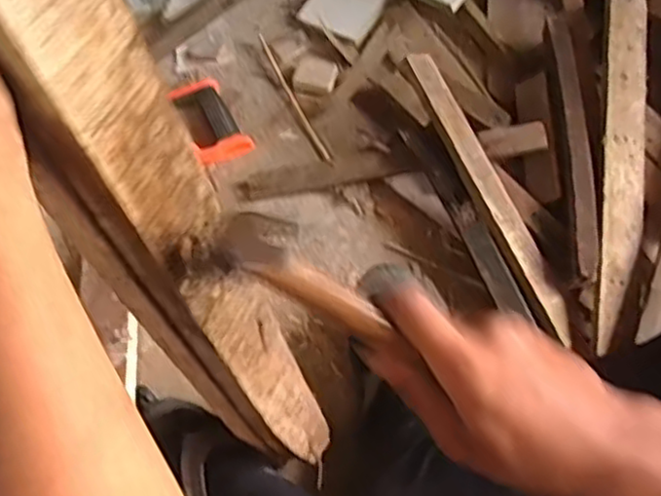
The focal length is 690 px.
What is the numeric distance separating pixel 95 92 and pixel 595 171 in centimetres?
64.9

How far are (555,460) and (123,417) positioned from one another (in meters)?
0.203

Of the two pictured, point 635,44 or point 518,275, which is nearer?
point 518,275

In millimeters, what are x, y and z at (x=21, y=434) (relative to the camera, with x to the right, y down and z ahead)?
(-108, 65, 239)

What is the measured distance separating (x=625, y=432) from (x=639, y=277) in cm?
49.9

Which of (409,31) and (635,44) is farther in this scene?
(409,31)

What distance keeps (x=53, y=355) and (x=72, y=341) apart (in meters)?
0.011

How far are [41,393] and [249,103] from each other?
2.439 ft

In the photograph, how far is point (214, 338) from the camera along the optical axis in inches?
17.49

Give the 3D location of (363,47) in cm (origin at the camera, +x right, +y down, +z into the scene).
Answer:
(4.5, -27.6, 95.9)

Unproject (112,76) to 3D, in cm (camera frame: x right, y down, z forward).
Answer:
(-9.3, -7.3, 29.5)

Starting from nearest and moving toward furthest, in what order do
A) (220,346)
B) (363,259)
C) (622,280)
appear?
1. (220,346)
2. (622,280)
3. (363,259)

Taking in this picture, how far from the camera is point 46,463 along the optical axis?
0.777ft

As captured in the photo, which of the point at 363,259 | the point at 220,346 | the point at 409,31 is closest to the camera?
the point at 220,346

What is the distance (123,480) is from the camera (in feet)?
0.816

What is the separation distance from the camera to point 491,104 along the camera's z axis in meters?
0.912

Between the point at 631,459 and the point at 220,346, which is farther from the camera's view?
the point at 220,346

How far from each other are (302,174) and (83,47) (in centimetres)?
59.5

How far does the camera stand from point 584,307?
31.88 inches

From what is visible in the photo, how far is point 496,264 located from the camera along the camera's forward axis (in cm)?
78.2

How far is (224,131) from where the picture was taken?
920mm

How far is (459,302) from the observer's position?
0.796 metres

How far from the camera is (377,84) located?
914mm
